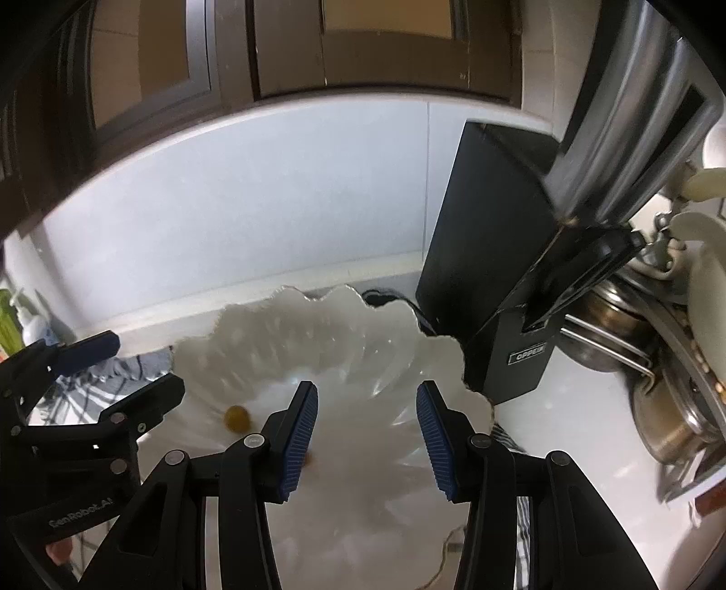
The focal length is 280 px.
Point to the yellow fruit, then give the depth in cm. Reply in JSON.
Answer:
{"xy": [237, 418], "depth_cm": 21.5}

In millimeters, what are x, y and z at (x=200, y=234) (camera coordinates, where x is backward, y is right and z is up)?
(-260, -184, 85)

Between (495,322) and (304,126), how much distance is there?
23.9 cm

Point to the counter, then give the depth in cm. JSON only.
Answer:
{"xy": [585, 409], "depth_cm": 22.5}

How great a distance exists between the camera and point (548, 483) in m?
0.05

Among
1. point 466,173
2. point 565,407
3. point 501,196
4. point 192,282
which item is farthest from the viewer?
point 192,282

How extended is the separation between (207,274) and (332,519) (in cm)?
29.1

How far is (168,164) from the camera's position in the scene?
0.20m

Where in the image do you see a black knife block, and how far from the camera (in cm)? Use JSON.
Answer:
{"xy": [485, 254], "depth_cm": 17.3}

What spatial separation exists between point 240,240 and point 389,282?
184 millimetres

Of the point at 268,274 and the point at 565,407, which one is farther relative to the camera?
the point at 268,274

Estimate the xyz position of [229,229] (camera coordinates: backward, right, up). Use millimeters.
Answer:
(-268, -149, 89)

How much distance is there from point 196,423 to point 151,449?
0.190 feet

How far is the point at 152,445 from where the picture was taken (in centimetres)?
16.3

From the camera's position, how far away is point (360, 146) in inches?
9.59

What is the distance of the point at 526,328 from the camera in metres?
0.19

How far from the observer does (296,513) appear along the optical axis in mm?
174

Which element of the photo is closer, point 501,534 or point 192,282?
point 501,534

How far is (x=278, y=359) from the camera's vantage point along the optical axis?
27.6 cm

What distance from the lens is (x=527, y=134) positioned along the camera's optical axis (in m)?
0.15
